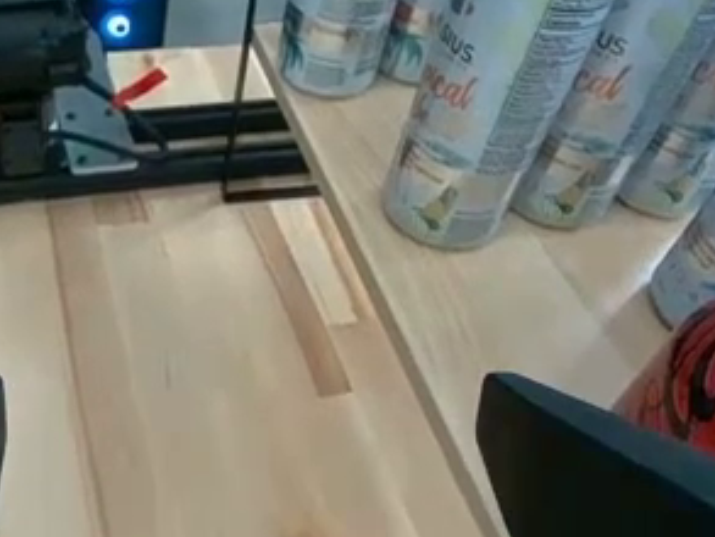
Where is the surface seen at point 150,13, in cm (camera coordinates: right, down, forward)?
(-53.9, -66.6, 201.1)

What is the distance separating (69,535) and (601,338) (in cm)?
27.4

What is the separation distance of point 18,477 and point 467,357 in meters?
0.25

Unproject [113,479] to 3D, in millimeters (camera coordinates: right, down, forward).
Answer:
(-134, 117, 419)

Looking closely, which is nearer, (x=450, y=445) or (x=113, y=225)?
(x=450, y=445)

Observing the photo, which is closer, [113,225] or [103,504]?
[103,504]

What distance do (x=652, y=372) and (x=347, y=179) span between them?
21.0cm

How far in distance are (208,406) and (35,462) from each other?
0.11 metres

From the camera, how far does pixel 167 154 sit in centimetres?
58.4

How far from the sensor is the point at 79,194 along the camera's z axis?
1.836 feet

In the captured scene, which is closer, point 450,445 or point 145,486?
point 450,445

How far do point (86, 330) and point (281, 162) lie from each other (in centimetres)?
21.6

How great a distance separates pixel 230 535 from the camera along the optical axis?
1.364 ft

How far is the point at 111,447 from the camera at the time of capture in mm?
431

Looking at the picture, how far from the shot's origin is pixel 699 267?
0.36 metres

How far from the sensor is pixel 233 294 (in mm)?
532

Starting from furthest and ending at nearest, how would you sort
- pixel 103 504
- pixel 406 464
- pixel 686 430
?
pixel 406 464, pixel 103 504, pixel 686 430

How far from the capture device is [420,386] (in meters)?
0.34

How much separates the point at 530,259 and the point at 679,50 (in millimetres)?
106

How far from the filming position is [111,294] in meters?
0.51

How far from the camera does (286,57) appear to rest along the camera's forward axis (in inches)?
17.61

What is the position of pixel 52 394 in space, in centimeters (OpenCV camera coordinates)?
(-18.0, 7.5, 44.5)

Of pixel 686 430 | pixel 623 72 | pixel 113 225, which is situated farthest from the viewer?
pixel 113 225
